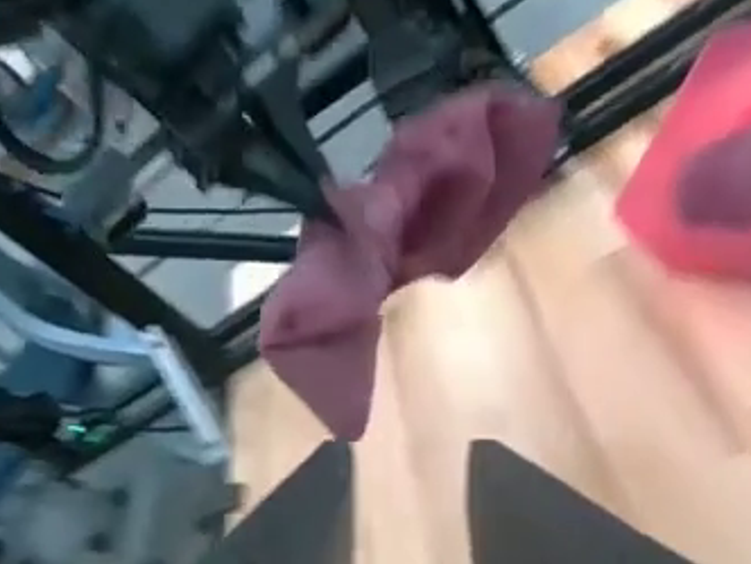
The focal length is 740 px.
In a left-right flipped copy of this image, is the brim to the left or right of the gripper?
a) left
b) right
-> a
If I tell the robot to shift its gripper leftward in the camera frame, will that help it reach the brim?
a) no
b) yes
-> a
